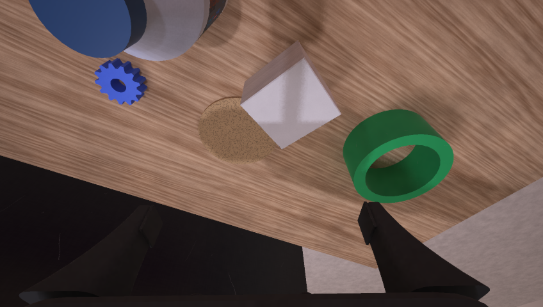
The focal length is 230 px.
Prompt: With a tolerance of 10 mm, is the gripper pointed at the box at (289, 97)? Format: JSON
Response: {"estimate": false}

Prompt: With a tolerance of 30 mm, is the gripper pointed at the coaster at (233, 133)? Format: JSON
Response: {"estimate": false}

Prompt: How far forward must the end effector still travel before its fingertips come level with the roll of tape at (401, 173)? In millimetres, please. No need to be exact. Format: JSON
Response: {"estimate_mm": 134}

Prompt: In which direction and by how much should the end effector translate sideways to align with the roll of tape at (401, 173)? In millimetres, please. No need to be exact. Format: JSON Positive means right.
Response: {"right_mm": 170}

